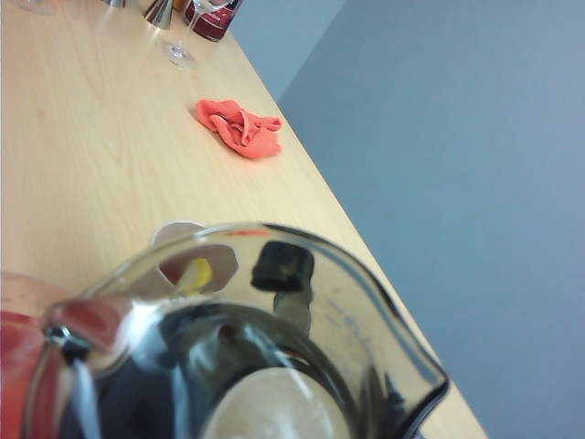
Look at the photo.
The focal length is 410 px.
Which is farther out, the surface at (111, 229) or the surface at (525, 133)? The surface at (525, 133)
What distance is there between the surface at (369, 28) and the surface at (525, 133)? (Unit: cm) Roughly 98 cm
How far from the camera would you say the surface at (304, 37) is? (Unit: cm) Roughly 224 cm
